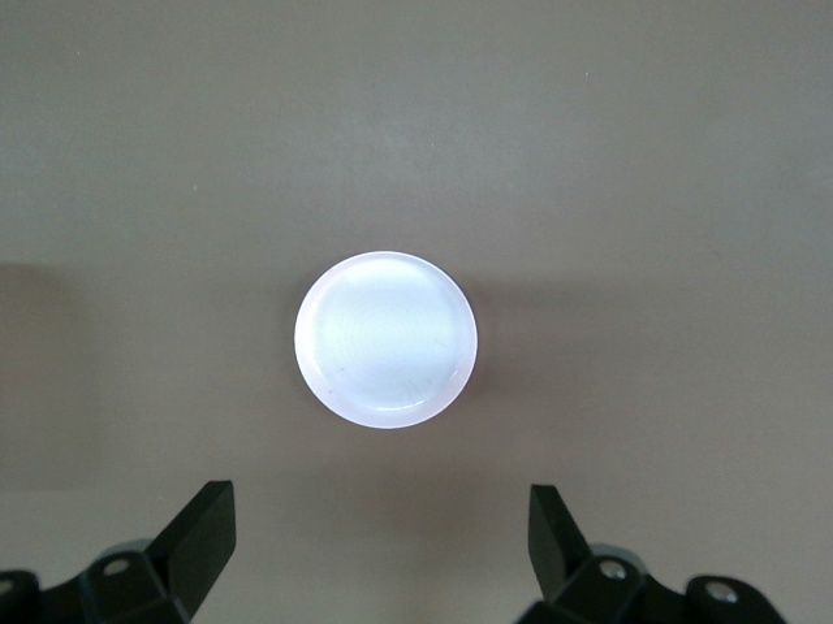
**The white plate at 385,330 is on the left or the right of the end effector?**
left

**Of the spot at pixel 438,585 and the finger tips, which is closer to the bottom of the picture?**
the spot at pixel 438,585

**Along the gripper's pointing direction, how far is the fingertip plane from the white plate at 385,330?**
37 centimetres

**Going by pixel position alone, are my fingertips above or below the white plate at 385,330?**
below

